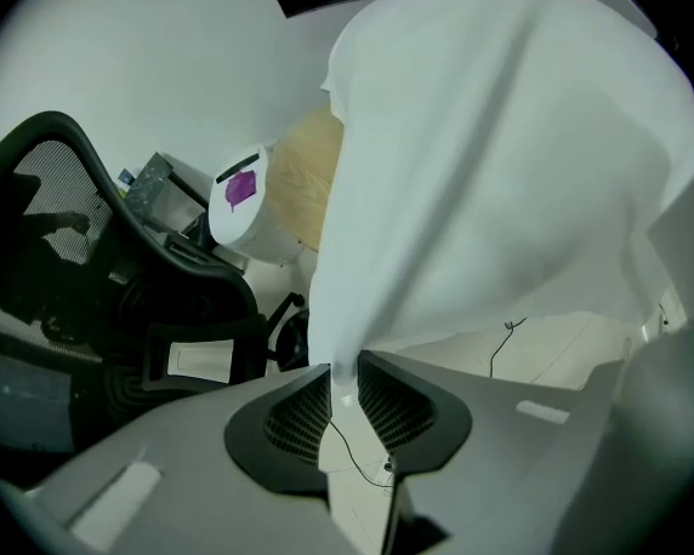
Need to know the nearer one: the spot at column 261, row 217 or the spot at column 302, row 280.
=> The spot at column 261, row 217
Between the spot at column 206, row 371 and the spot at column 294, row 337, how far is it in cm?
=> 39.6 centimetres
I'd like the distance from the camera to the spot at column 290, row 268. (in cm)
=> 107.9 centimetres
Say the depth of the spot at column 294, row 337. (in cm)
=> 69.0 centimetres
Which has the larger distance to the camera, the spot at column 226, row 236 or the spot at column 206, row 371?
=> The spot at column 226, row 236
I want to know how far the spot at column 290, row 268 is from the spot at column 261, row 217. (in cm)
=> 43.8 centimetres
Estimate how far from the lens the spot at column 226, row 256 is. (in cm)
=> 115.5 centimetres
